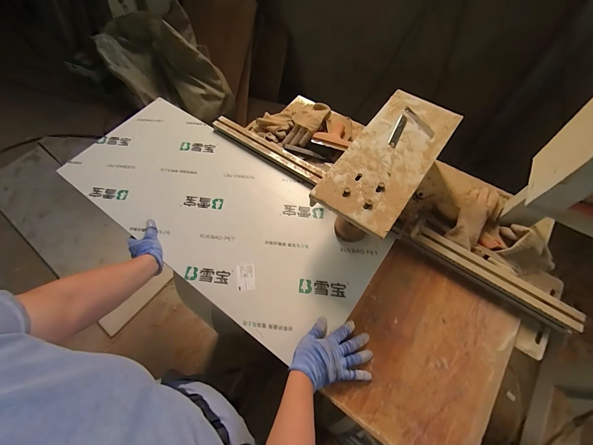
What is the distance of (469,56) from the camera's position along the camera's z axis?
135.2cm

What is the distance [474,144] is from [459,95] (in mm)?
294

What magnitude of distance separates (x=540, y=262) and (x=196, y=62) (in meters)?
1.71

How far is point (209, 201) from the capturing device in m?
0.71

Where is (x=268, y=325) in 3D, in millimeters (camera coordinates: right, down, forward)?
(-58, 217, 562)

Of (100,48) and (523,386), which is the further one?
(100,48)

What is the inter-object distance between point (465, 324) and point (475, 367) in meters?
0.08

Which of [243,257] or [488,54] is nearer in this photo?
[243,257]

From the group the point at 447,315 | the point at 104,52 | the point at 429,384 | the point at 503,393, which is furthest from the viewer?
the point at 104,52

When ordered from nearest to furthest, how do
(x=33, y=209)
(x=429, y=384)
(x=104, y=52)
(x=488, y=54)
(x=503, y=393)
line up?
(x=429, y=384), (x=503, y=393), (x=488, y=54), (x=104, y=52), (x=33, y=209)

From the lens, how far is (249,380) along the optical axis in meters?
1.22

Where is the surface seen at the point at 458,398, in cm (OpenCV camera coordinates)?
(31.1, 33.8, 51.3)

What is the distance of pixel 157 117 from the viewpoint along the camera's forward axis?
0.90 metres

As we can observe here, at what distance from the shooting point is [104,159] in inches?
32.19

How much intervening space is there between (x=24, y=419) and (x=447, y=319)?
25.47 inches

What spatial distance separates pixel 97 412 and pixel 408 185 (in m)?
0.53

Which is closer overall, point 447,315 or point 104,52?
point 447,315

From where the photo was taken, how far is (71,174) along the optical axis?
0.79 meters

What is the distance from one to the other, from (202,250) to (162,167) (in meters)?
0.31

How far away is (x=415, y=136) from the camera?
0.57m

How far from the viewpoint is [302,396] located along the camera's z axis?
42.3 cm

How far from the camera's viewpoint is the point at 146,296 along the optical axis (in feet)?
4.79

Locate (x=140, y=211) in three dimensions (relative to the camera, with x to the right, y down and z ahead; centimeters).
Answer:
(-41.5, -3.0, 71.0)
